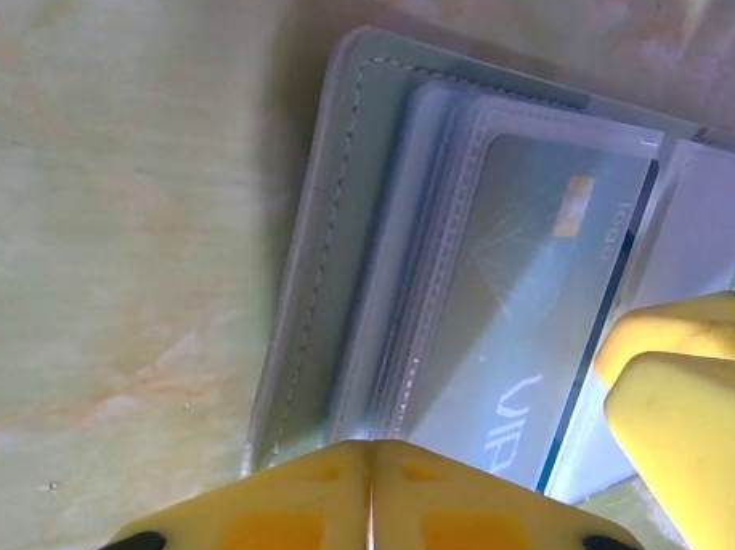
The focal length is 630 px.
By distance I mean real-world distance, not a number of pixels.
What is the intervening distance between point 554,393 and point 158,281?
8.3 centimetres

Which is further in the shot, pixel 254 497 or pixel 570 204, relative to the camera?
pixel 570 204

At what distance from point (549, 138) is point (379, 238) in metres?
0.031

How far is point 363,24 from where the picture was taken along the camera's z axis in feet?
0.266

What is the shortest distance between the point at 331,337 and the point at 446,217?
0.023 meters

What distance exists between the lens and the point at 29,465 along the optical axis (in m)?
0.077

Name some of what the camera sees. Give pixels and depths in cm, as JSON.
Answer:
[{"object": "credit card", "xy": [533, 302], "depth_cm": 10.8}, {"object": "card holder", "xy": [323, 252], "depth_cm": 8.3}]

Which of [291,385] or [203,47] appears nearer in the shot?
[203,47]

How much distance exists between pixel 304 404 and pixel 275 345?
1.1 cm

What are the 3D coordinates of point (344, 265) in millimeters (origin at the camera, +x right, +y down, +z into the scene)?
(-3, -1, 85)

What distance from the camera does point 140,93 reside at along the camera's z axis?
0.067m

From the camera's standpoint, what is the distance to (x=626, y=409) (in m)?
0.111

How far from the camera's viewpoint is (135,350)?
80 millimetres

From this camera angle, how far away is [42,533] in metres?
0.082

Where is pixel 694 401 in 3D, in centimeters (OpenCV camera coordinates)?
(5.2, 2.0, 10.1)

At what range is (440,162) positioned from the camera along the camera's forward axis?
0.084 meters

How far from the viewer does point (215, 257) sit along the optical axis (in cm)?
8.2

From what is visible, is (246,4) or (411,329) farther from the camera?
(411,329)
